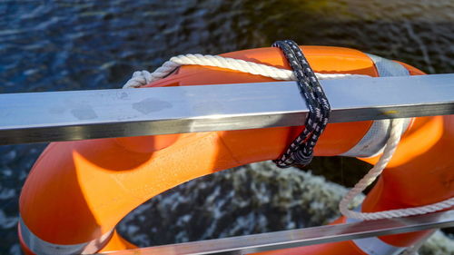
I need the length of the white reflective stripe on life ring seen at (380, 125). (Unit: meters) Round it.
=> Approx. 0.15 m
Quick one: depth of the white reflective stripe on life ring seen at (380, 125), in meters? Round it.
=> Approx. 0.94 m
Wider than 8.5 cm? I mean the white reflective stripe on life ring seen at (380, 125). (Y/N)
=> N
